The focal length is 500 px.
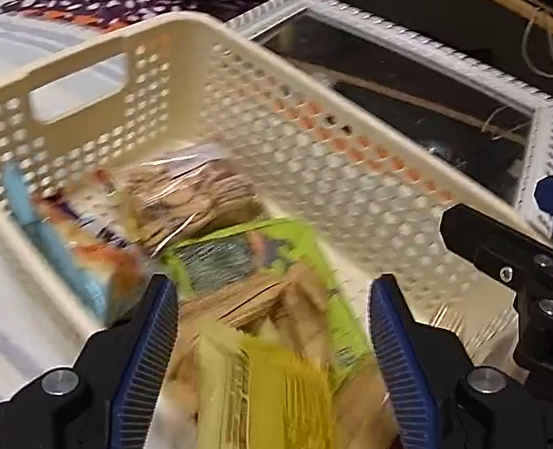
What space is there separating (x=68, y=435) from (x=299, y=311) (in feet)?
0.499

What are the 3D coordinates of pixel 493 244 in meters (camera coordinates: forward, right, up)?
(0.155, 0.072, -0.008)

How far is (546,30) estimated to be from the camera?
534mm

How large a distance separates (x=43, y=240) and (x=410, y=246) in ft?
0.667

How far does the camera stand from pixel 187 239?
28.7 cm

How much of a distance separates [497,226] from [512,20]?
83.7cm

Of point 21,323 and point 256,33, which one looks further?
point 256,33

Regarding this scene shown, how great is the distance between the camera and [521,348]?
0.121m

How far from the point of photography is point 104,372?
84 mm

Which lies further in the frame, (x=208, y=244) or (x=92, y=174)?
(x=92, y=174)

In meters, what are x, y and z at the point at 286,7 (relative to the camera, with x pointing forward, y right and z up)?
(0.609, 0.013, 0.284)

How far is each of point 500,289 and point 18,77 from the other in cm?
29.0

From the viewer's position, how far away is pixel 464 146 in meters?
0.476

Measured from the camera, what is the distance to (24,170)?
272 millimetres

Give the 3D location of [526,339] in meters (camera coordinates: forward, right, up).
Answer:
(0.119, 0.066, -0.032)

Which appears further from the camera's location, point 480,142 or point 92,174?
point 480,142

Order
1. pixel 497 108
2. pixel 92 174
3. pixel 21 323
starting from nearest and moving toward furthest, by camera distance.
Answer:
pixel 21 323 < pixel 92 174 < pixel 497 108

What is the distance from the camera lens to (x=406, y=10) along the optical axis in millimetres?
899

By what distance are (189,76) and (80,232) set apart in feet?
0.609

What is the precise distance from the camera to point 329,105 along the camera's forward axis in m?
0.278

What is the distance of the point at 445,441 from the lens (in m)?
0.070

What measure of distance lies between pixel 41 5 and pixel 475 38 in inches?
30.94

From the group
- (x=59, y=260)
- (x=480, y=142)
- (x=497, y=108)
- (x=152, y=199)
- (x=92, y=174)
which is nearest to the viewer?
(x=59, y=260)
